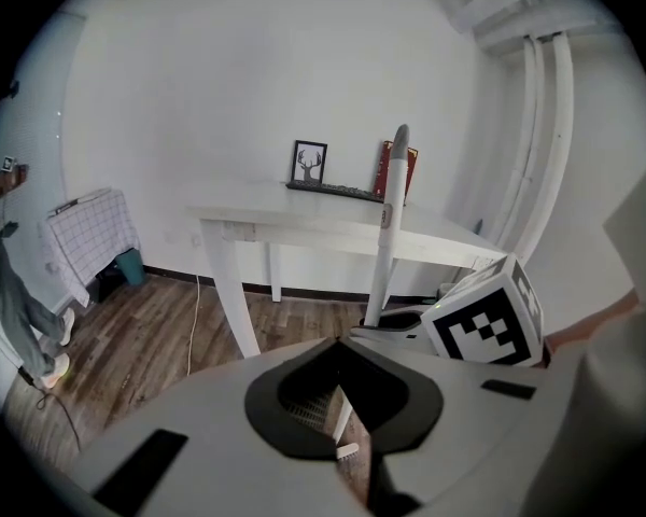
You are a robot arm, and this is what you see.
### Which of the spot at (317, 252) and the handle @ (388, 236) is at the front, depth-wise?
The handle @ (388, 236).

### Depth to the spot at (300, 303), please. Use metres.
1.088 metres, roughly.

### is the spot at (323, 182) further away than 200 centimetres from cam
no

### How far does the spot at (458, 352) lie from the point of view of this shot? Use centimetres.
I'd estimate 7.9 centimetres.

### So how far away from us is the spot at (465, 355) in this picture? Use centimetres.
The depth is 7.4 centimetres.

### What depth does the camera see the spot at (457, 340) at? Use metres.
Close to 0.079 metres.

